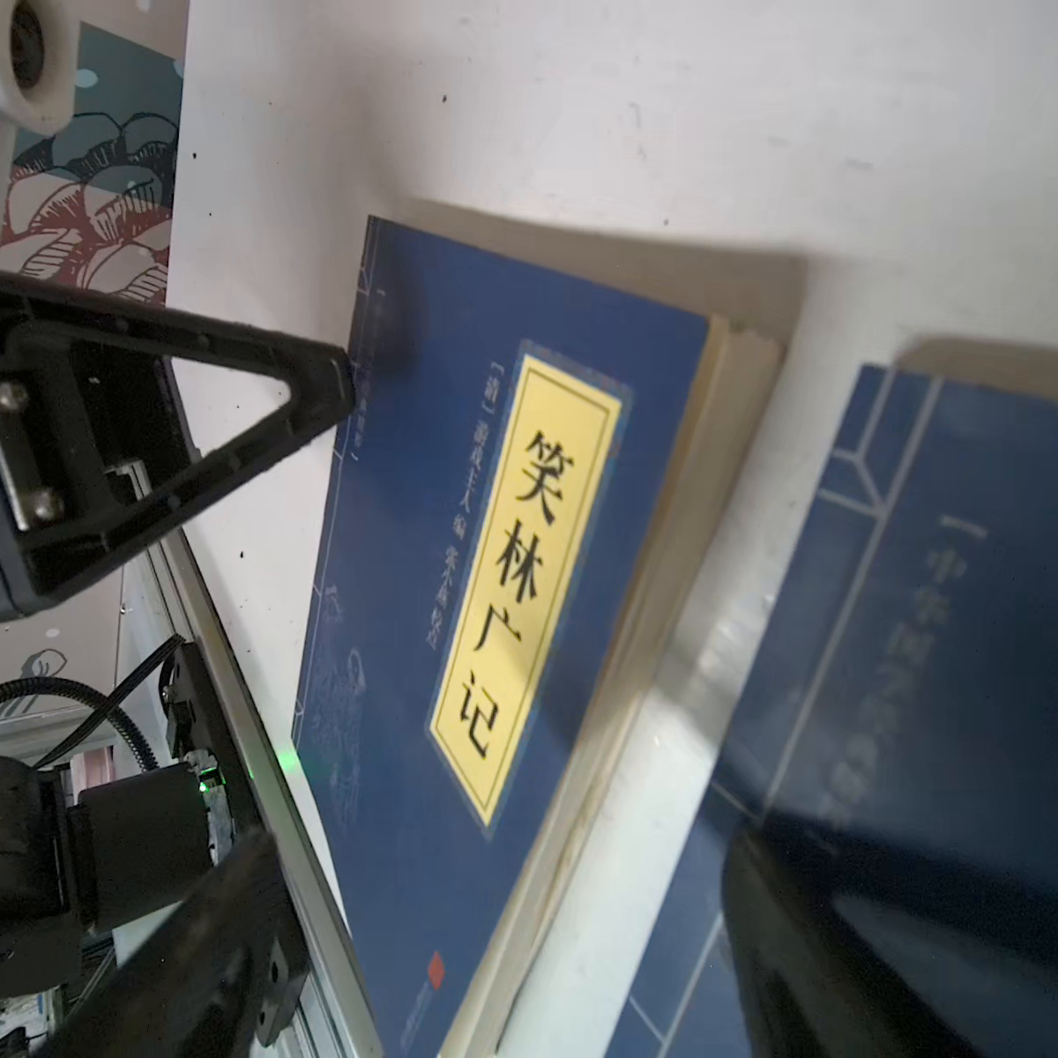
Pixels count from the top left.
[INFO] far object the shelved navy book at column 1039, row 740 vs the yellow label at column 562, row 420: The yellow label
[INFO] length estimate for the yellow label at column 562, row 420: 9.2 cm
